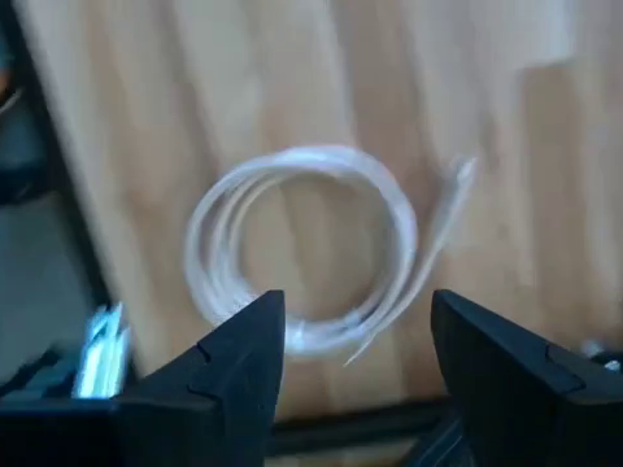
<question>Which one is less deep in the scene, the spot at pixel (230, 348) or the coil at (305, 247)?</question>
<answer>spot at pixel (230, 348)</answer>
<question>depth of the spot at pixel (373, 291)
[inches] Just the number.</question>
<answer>11.0</answer>
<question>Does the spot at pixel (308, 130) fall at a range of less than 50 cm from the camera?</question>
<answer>Yes.</answer>
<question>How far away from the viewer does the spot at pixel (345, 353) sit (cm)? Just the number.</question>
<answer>29.2</answer>
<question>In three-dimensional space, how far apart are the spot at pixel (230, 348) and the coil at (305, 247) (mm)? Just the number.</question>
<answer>205</answer>
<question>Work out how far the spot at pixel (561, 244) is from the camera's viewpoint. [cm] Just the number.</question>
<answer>26.3</answer>
